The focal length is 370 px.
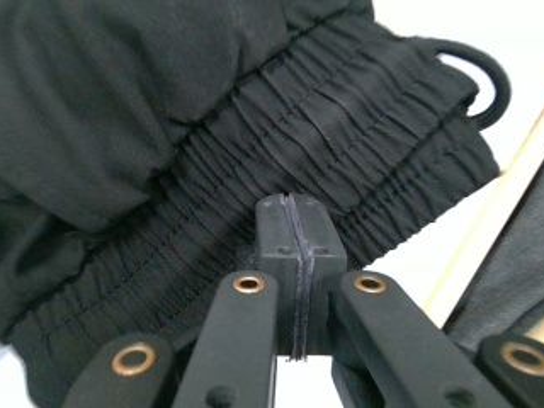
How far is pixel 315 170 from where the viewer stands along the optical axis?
0.099 meters

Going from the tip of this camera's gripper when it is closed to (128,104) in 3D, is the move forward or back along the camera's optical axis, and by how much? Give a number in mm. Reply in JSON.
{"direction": "back", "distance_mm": 25}

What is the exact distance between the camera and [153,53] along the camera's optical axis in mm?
87

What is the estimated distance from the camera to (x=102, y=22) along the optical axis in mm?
84

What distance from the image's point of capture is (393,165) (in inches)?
3.87

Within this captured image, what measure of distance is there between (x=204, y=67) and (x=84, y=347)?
0.272 feet

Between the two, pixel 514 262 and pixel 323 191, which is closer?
pixel 323 191

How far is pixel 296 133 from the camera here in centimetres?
9.5

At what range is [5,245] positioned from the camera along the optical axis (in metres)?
0.097

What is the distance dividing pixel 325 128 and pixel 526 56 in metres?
0.165

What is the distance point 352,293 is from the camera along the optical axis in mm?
68

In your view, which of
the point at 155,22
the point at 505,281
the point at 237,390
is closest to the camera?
the point at 237,390

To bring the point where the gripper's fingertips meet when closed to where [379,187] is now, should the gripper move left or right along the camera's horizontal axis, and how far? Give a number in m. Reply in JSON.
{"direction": "right", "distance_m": 0.027}

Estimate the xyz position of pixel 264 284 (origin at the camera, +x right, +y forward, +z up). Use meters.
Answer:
(-0.002, 0.068, -0.015)

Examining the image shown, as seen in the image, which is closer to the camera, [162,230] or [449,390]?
[449,390]

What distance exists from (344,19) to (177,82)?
0.048 metres

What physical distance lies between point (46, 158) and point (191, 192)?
38mm

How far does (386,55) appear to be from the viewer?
0.097 metres

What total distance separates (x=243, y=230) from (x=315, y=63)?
4.9 cm

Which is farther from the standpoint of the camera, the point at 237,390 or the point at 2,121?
the point at 2,121

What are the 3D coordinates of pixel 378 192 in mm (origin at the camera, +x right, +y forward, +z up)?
(29, 103, 3)

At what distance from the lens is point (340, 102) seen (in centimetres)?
9.6

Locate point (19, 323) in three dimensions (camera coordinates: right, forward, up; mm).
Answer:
(-73, 101, -35)

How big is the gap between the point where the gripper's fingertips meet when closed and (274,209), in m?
0.023

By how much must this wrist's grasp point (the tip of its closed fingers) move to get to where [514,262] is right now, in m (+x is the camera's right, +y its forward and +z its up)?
(0.130, 0.095, -0.025)

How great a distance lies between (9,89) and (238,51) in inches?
2.25

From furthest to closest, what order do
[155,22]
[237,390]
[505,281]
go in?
[505,281], [155,22], [237,390]
